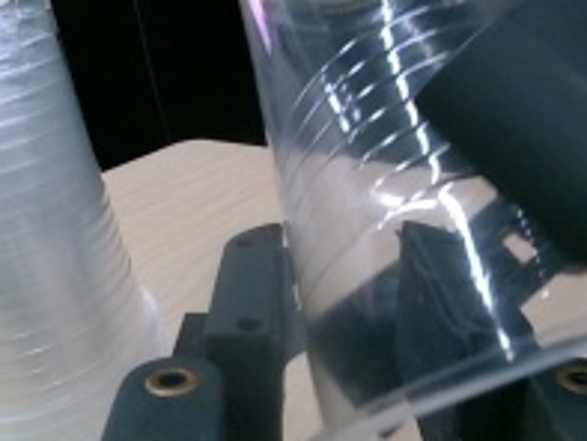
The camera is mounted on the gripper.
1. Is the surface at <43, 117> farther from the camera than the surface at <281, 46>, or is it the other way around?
The surface at <43, 117>.
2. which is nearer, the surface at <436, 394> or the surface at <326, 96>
The surface at <436, 394>.
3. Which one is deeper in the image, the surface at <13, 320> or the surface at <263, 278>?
The surface at <13, 320>.
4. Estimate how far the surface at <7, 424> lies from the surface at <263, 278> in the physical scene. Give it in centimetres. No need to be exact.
Around 10 cm.
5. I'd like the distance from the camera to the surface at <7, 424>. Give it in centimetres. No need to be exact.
Around 16 cm.
